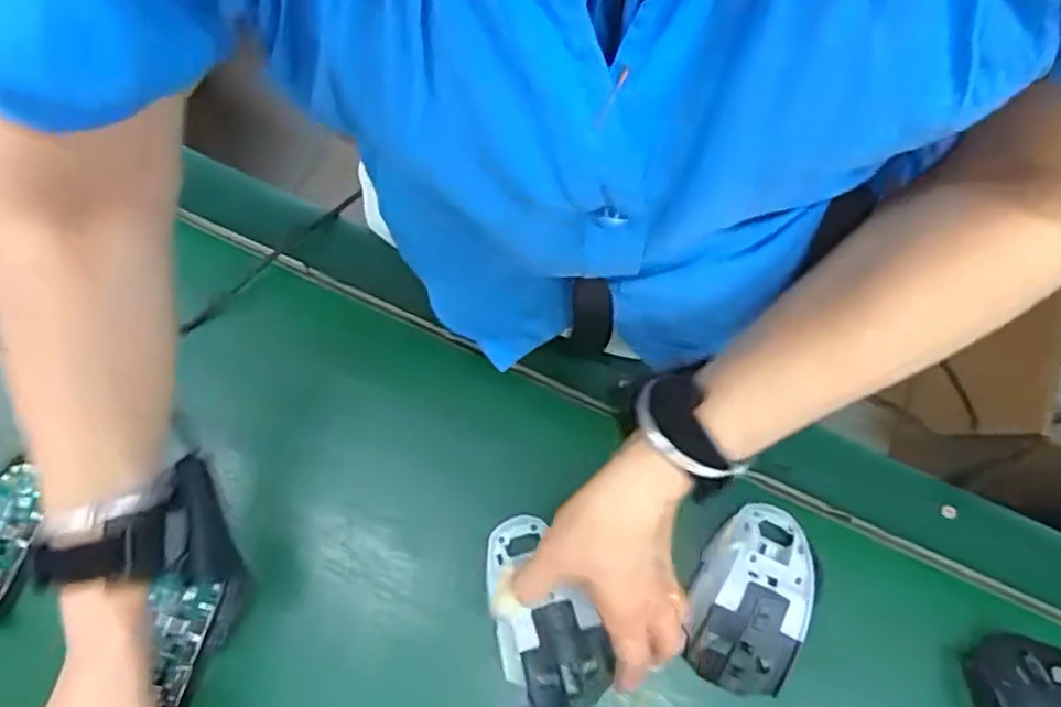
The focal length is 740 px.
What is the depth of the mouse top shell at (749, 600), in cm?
45.6
